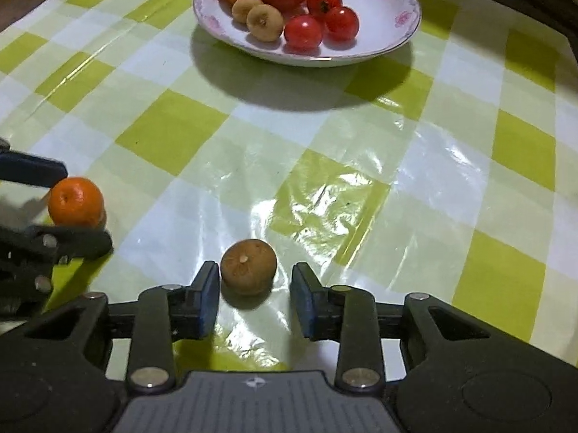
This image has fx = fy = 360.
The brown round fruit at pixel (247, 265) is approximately 22mm in width.
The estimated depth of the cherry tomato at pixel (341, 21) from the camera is 237mm.
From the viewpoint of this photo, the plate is 262mm away.
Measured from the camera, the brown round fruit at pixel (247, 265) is 135mm away.
